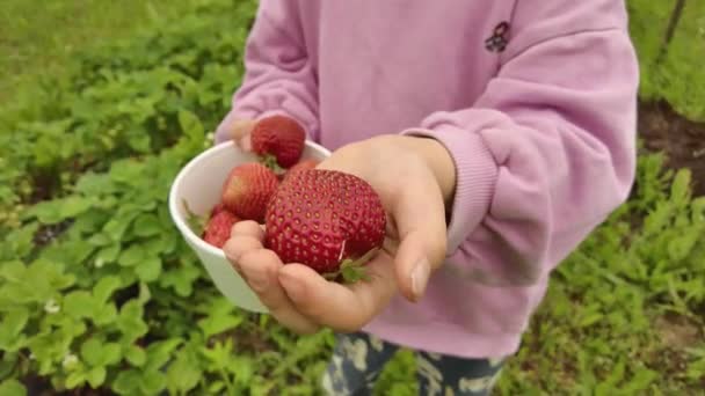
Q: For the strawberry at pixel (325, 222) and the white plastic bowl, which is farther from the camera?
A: the white plastic bowl
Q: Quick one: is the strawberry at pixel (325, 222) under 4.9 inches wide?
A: yes
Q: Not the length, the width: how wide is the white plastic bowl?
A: around 4.0 inches
